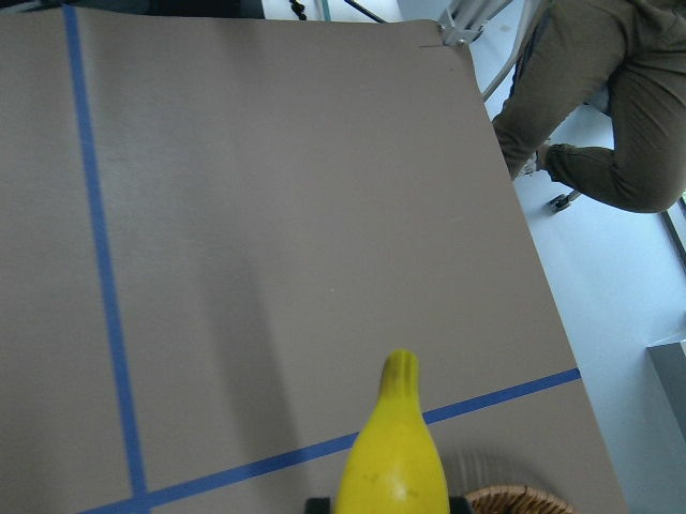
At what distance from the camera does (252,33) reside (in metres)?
0.48

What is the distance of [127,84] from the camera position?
42.3 cm

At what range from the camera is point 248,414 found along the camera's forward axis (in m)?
0.38

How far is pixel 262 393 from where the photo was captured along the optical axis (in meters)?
0.38

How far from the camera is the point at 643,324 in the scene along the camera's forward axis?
1.55m

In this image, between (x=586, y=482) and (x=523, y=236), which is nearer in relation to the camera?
(x=586, y=482)

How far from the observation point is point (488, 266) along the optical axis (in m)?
0.48

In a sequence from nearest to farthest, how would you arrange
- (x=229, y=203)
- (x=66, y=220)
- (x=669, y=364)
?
(x=66, y=220) < (x=229, y=203) < (x=669, y=364)

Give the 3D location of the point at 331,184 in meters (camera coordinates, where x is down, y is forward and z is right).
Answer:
(-0.065, 0.456, -0.011)

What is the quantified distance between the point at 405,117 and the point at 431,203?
0.314ft

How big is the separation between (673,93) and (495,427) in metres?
0.78

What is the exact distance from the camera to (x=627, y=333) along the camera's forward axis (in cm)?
152.0

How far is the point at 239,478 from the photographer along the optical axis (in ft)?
1.19

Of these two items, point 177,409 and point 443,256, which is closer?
point 177,409

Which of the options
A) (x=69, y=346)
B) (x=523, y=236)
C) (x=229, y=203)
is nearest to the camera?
(x=69, y=346)

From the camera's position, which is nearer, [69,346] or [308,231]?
[69,346]

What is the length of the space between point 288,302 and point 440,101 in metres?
0.27

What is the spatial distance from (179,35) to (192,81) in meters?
0.05

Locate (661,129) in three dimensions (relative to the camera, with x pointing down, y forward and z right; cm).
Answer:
(-23.5, 91.6, 59.2)

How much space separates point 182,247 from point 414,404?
288mm

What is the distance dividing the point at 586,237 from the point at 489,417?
134.2cm

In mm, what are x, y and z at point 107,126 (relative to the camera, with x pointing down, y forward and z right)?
(-106, 408, -194)

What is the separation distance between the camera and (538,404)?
0.45 meters
